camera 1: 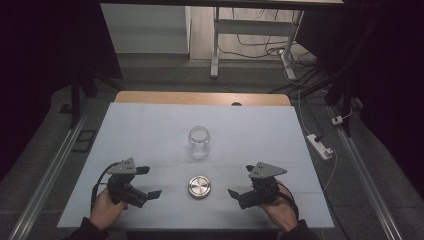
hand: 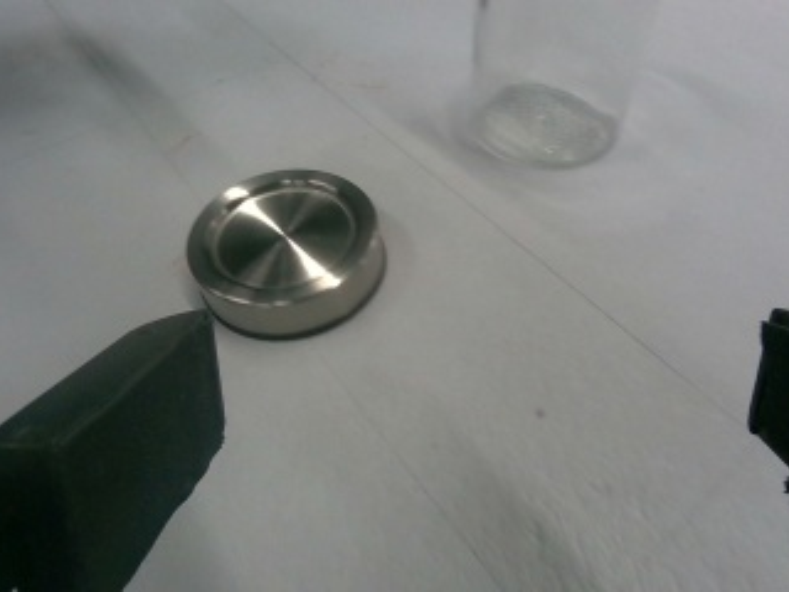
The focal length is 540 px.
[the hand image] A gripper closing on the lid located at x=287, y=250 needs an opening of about 2.7 inches.
